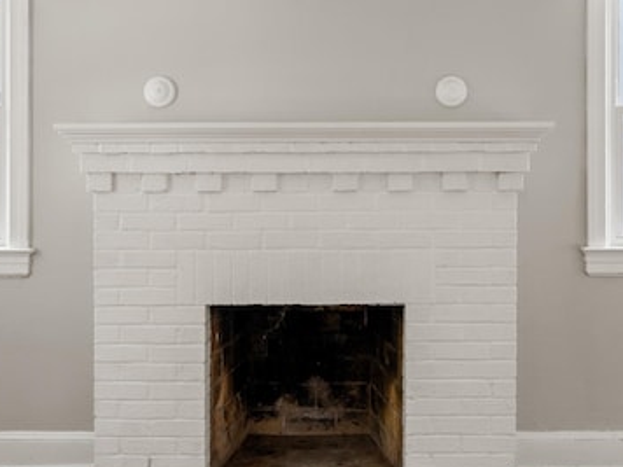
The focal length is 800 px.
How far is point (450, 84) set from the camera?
318 cm

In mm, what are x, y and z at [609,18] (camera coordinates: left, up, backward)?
(-1212, 877, -3231)

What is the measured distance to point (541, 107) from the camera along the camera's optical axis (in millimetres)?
3224

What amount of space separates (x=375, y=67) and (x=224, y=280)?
1045 mm

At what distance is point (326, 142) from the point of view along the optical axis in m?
2.92

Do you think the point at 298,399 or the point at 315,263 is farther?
the point at 298,399

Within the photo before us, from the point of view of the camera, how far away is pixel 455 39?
3201 millimetres

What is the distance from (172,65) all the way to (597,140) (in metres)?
1.74

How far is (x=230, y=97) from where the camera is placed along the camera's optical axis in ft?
10.4

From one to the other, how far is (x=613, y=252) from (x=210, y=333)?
163 cm

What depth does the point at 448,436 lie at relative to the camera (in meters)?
3.08

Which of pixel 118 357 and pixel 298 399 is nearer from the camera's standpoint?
pixel 118 357

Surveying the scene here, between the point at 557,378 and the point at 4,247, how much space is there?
2311 millimetres

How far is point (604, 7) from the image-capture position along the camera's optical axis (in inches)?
126

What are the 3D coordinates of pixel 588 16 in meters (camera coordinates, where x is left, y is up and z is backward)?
(-1.12, 0.88, -3.20)

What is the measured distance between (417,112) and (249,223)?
0.83m

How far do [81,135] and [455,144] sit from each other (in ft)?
4.51

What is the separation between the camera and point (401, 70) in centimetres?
320

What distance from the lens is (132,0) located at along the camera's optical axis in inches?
124

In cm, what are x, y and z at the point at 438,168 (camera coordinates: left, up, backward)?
(-47, 24, -297)
